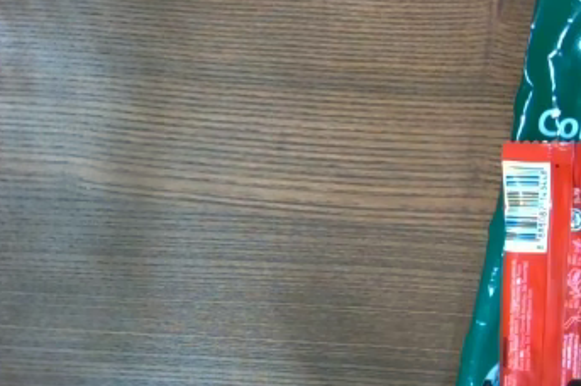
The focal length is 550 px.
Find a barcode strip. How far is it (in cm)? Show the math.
Pixel: (527, 176)
Opposite edges: (526, 163), (526, 251)
Size in pixels = 251 − 163 = 88 px
True size ≈ 3.1 cm
Depth = focal length × true size ÷ size in pixels = 550 × 3.1 ÷ 88 = 19.4 cm
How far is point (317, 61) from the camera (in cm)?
21.6
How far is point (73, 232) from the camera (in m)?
0.229
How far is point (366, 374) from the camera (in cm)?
22.1
